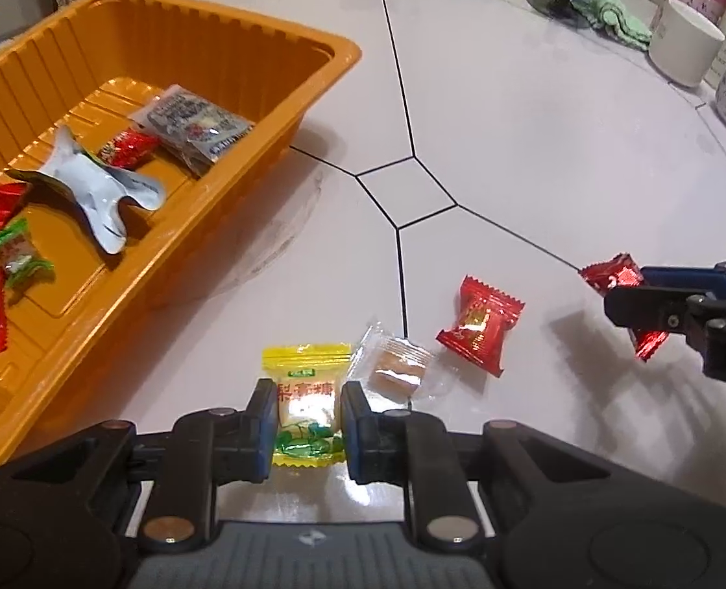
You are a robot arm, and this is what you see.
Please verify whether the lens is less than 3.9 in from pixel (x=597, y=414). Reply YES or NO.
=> NO.
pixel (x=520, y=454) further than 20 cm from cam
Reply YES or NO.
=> NO.
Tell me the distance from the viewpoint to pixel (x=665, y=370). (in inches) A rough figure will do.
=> Roughly 10 in.
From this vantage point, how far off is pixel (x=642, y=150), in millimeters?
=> Depth: 358 mm.
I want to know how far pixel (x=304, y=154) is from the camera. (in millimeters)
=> Pixel (x=304, y=154) sits about 288 mm away.
